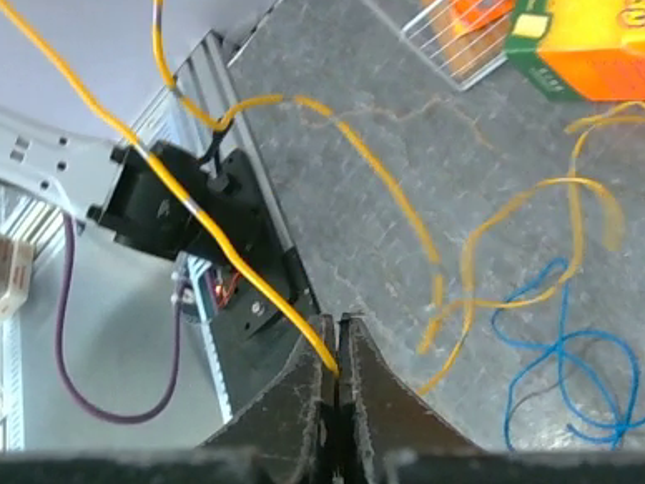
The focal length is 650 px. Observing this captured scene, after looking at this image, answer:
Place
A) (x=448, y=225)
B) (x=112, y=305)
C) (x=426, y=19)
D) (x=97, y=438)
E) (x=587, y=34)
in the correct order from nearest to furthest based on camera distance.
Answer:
(x=587, y=34) → (x=448, y=225) → (x=426, y=19) → (x=97, y=438) → (x=112, y=305)

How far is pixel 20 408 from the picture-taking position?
82.9cm

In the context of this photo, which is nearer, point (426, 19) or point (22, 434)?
point (426, 19)

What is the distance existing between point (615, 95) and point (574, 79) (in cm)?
2.9

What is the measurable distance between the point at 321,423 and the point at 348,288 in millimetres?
416

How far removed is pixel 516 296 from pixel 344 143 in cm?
22.1

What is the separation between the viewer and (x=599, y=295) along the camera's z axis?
36.7 cm

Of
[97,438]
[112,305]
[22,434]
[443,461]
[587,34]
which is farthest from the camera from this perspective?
[22,434]

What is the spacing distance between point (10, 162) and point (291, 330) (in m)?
0.241

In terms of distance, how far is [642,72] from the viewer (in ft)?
1.145

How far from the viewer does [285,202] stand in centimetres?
59.1

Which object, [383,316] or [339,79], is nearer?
[383,316]

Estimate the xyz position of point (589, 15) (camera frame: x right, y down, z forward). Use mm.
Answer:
(146, -124, 350)

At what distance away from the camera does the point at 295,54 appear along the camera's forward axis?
654mm

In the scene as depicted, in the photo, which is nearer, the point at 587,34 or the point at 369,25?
the point at 587,34

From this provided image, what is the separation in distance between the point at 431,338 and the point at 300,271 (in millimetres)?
150

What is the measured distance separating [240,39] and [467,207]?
1.430 feet

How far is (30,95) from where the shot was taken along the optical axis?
79.6 cm

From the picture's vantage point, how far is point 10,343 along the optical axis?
909 millimetres

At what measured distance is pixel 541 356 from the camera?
1.240 feet

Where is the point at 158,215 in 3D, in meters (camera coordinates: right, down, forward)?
(-0.125, -0.020, 0.502)

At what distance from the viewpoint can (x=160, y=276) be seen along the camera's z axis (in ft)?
2.297

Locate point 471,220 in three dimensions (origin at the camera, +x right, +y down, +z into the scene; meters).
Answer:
(0.103, -0.015, 0.445)
